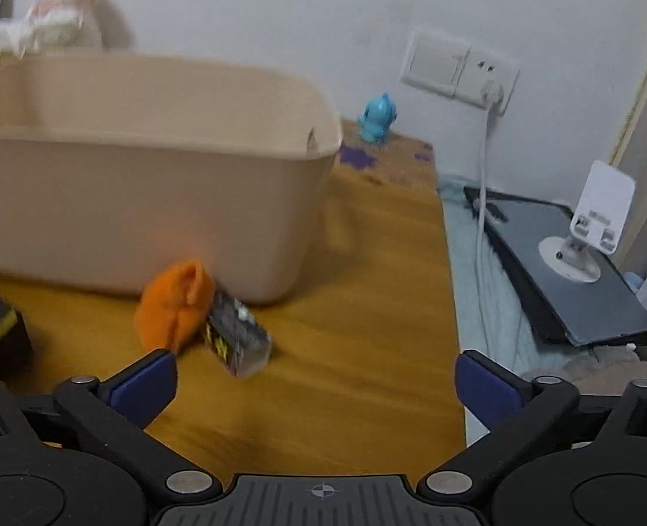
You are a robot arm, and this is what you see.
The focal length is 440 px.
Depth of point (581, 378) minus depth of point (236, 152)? 18.1 centimetres
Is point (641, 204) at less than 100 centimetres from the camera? yes
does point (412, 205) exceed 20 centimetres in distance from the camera yes
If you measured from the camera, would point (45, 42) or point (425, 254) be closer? point (425, 254)
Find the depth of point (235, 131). 39.5 centimetres
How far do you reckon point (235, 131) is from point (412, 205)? 20.6 centimetres
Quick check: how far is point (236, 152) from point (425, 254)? 24.0 centimetres
